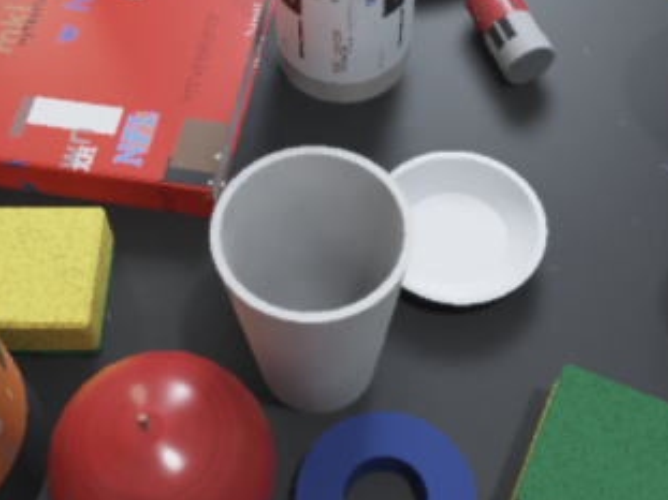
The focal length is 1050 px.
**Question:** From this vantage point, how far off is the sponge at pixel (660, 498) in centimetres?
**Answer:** 38 centimeters

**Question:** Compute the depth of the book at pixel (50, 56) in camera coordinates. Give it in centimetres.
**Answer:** 50 centimeters

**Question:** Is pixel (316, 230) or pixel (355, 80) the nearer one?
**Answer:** pixel (316, 230)

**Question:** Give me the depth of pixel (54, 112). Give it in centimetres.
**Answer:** 49 centimeters

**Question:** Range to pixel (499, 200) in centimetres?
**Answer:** 48 centimeters

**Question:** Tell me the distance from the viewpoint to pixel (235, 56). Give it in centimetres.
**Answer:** 50 centimeters

